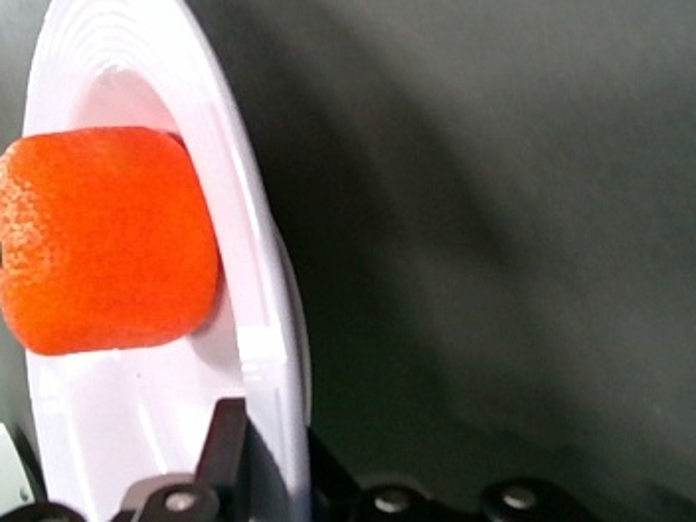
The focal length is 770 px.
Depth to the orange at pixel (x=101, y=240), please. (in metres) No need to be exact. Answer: Approximately 0.18 m.
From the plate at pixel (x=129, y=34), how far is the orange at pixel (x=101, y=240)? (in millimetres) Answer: Approximately 49 mm.
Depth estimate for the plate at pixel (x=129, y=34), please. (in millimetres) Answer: Approximately 171 mm.
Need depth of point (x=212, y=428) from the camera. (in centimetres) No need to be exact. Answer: Approximately 15 cm.
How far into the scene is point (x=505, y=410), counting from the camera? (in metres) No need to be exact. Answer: Approximately 0.15 m.
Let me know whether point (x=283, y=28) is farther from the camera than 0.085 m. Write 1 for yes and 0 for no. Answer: 1
